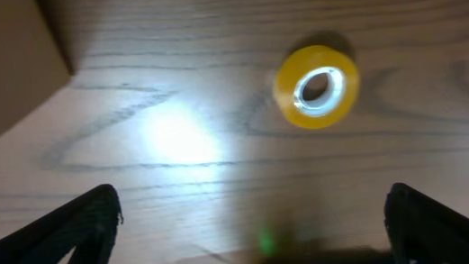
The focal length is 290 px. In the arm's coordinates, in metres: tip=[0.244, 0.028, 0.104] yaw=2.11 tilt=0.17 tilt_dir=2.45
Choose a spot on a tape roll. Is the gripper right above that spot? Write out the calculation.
Tape roll: pixel (316, 60)
Where the gripper would land: (224, 88)
Error right in the picture ≈ 0.059 m
Error up in the picture ≈ 0.022 m
Picture right, in the arm's axes = (cos(yaw), sin(yaw)) = (cos(2.11), sin(2.11)) = (-0.513, 0.858)
Picture up, in the arm's axes = (-sin(yaw), cos(yaw)) = (-0.858, -0.513)
Move = error right × picture right + error up × picture up = 0.059 × (-0.513, 0.858) + 0.022 × (-0.858, -0.513) = (-0.049, 0.039) m
New position = tip + move = (0.244, 0.028) + (-0.049, 0.039) = (0.195, 0.067) m
Distance to move = √((-0.049)² + 0.039²) = 0.063 m
Lined up (within 0.02 m)? 0.063 ≥ 0.02, so no
